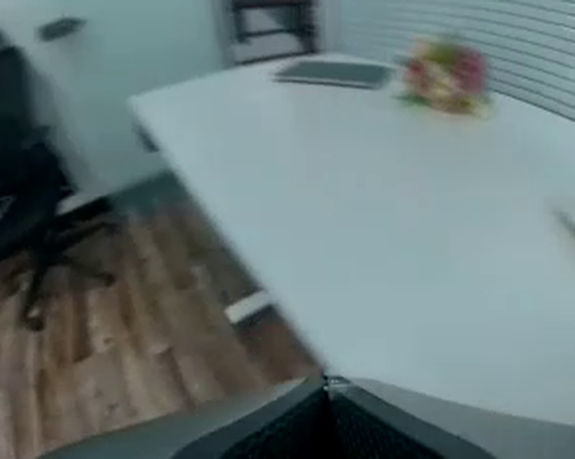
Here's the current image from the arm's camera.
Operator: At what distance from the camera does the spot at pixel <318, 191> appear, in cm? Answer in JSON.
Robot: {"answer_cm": 27.4}
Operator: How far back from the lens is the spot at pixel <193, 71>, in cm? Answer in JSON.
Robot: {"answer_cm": 155.3}
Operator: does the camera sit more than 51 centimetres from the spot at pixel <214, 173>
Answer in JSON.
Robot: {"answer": false}
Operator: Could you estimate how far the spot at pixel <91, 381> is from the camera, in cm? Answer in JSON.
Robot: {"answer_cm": 94.7}
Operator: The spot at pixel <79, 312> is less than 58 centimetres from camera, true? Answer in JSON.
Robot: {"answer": false}
